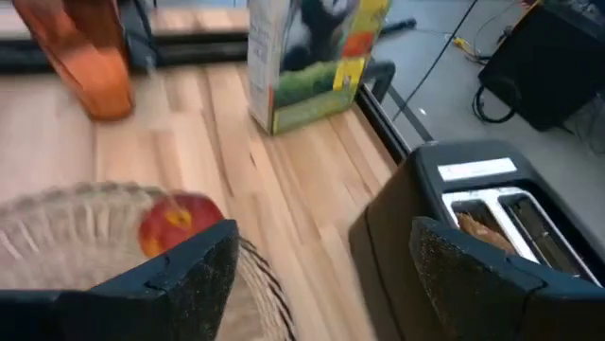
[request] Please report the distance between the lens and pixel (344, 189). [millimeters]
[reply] About 409 mm.
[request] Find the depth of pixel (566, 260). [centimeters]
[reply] About 22.2 cm.
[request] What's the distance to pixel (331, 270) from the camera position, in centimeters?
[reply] About 34.3 cm.
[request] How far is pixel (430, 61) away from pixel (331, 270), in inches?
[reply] About 91.8 in.
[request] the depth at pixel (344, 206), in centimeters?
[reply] About 39.4 cm.
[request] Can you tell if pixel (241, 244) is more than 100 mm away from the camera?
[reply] Yes.
